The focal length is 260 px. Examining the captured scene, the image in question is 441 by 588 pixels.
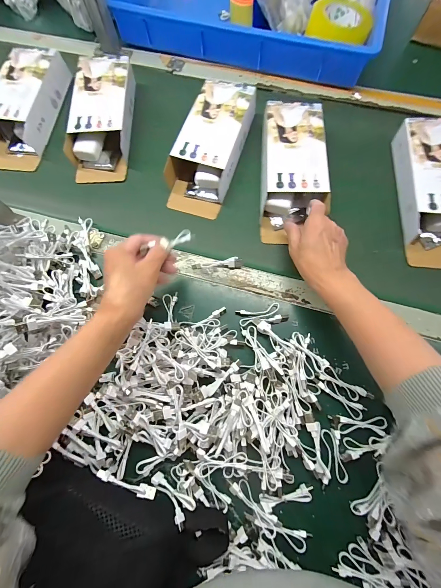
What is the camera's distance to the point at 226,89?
47.6 cm

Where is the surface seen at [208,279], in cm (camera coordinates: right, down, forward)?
(-1.9, -2.4, 42.5)

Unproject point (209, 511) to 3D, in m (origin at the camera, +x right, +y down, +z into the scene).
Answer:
(-0.013, 0.266, 0.320)

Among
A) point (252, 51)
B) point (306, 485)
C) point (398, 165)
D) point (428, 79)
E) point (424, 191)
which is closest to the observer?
point (306, 485)

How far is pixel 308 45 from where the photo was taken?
48.6 cm

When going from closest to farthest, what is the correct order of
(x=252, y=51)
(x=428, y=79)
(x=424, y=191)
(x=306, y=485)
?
(x=306, y=485)
(x=424, y=191)
(x=252, y=51)
(x=428, y=79)

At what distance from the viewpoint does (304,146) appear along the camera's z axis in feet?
1.436

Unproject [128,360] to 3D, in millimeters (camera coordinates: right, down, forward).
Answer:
(-122, 87, 345)

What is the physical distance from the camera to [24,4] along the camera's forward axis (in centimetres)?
61.8

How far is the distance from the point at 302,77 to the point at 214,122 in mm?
241

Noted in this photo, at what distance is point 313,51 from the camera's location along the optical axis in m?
0.491

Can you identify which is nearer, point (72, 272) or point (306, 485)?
point (306, 485)

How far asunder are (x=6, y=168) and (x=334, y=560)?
80.6cm

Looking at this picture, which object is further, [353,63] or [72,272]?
[353,63]

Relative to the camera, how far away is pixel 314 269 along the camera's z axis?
1.129 feet

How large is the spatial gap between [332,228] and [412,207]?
16.7cm

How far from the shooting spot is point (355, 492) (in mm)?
325

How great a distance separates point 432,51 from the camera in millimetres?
544

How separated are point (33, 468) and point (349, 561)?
36.0 cm

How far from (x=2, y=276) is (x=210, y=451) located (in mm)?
357

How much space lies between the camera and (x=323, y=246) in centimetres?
34.7

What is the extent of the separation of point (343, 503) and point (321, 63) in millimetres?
724

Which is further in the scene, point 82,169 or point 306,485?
point 82,169
